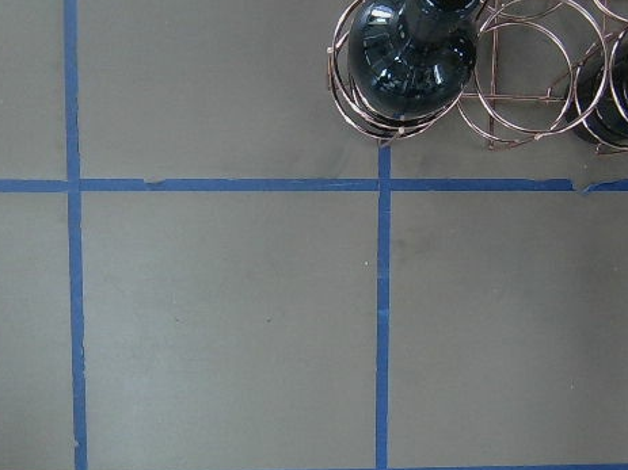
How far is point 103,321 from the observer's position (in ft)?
1.672

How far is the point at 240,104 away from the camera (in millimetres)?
499

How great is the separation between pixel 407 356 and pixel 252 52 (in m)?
0.272

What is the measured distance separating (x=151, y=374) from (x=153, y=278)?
78 mm

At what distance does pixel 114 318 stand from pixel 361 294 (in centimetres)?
19.8

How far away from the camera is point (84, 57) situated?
0.501 m

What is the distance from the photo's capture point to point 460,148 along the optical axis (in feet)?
1.628

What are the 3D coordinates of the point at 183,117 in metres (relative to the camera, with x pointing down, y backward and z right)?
(-0.092, -0.501, -0.101)

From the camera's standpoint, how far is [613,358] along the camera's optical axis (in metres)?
0.500

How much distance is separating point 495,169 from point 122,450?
1.237ft

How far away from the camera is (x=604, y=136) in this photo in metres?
0.438

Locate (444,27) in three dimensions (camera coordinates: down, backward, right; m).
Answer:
(-0.087, -0.264, 0.055)

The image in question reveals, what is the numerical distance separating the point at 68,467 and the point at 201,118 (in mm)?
302

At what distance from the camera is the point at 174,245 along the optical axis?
1.659ft

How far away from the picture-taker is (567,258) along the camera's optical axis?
0.498 metres

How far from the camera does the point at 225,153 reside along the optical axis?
0.501 m

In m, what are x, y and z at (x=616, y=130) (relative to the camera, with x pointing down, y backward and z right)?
(-0.072, -0.417, 0.206)

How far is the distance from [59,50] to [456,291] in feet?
1.192
